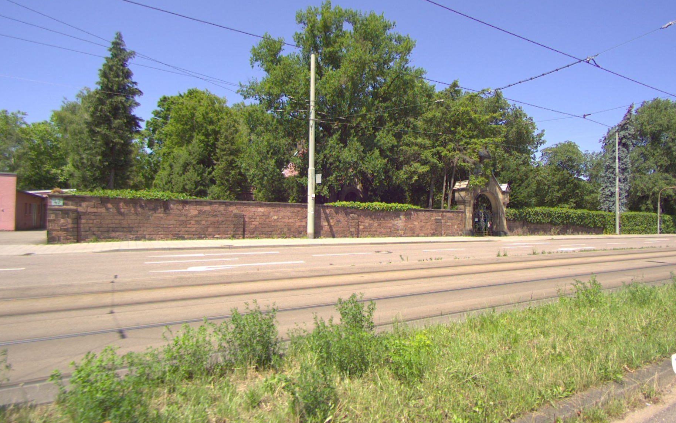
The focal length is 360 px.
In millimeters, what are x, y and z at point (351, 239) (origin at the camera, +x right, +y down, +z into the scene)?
(694, 1434, 19283)

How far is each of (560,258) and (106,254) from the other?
655 inches

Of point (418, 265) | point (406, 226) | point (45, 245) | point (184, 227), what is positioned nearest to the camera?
point (418, 265)

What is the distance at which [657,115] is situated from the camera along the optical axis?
1883 inches

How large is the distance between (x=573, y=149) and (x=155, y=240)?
53459 mm

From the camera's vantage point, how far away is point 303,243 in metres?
17.7

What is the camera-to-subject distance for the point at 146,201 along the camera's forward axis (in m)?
17.4

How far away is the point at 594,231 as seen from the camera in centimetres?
3593

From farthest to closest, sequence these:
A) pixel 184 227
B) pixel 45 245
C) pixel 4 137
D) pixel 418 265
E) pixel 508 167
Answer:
pixel 4 137 → pixel 508 167 → pixel 184 227 → pixel 45 245 → pixel 418 265

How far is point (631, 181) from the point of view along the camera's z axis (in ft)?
160

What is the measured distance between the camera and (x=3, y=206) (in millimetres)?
26258

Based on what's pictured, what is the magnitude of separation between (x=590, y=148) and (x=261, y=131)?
163 ft

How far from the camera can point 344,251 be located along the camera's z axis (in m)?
15.2

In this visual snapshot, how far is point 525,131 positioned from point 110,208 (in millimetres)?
33217

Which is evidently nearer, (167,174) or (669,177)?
(167,174)

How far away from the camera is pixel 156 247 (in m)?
14.4

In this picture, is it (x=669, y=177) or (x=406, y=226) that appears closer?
(x=406, y=226)

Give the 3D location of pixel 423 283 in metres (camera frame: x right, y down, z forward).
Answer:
(1.95, 1.58, 8.38)

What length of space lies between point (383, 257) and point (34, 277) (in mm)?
10389

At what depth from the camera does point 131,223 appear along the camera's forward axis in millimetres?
17096

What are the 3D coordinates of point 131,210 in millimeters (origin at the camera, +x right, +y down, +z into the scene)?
(-9767, -52, 17137)

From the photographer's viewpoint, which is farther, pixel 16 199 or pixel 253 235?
pixel 16 199

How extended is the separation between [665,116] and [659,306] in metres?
60.4
